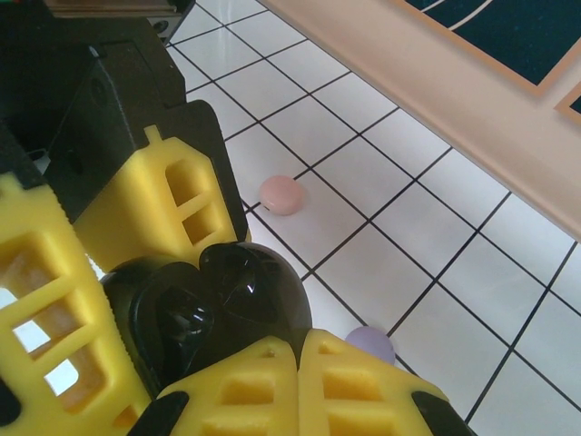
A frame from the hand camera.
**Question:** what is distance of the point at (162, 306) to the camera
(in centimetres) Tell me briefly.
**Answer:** Maybe 7.6 centimetres.

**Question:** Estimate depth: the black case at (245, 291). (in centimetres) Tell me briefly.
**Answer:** It's 8.3 centimetres away.

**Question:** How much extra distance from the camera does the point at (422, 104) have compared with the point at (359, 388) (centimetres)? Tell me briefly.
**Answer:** The point at (422, 104) is 47.8 centimetres farther back.

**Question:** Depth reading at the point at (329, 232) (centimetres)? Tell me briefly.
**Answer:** About 41.0 centimetres.

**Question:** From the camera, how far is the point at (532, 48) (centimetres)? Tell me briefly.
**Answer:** Somewhere near 41.5 centimetres.

